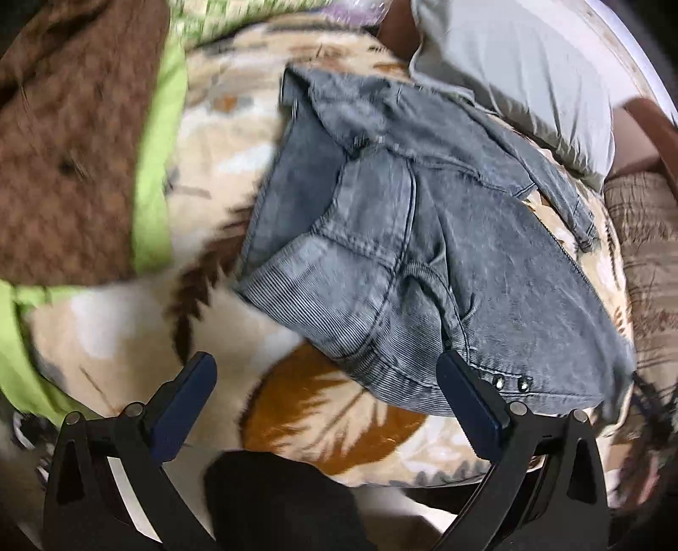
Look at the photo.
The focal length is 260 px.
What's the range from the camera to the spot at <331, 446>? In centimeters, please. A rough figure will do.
15
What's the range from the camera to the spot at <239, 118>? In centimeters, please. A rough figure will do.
23
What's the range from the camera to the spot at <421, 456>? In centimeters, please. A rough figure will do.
15
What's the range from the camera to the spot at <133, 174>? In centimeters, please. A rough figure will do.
14
